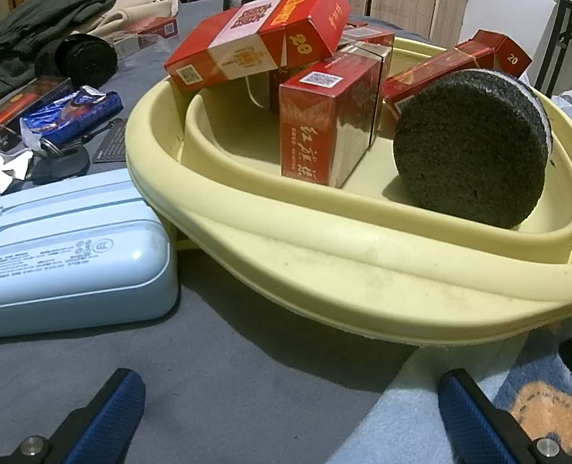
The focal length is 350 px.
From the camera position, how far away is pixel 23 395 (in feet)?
0.28

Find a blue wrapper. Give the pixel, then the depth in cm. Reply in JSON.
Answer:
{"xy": [73, 110], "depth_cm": 19.0}

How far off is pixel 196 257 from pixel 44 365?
73 mm

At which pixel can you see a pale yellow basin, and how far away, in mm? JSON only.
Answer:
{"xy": [406, 274], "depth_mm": 77}

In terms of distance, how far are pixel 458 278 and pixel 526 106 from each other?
3.01 inches

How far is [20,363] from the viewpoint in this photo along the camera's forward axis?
0.09 m

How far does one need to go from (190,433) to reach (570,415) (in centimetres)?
13.6

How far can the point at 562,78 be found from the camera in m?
1.21

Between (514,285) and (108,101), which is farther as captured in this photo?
(108,101)

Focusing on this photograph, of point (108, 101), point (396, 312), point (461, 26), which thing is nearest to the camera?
point (396, 312)

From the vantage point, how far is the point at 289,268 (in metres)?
0.08

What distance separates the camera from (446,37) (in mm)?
1430

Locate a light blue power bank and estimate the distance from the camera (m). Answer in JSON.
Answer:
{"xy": [60, 254], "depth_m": 0.095}

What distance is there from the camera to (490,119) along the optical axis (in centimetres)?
10.2

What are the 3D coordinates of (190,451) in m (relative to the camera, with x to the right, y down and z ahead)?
(-0.029, 0.063, 0.082)

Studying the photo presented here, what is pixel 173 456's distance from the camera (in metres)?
0.08

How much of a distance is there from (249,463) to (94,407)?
0.05 m

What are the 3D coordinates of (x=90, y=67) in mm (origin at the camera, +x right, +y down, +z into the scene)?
(-166, -146, 237)

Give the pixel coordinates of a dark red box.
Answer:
(17, 112)

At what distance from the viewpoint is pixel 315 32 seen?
0.12m

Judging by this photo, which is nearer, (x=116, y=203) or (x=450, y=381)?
(x=450, y=381)
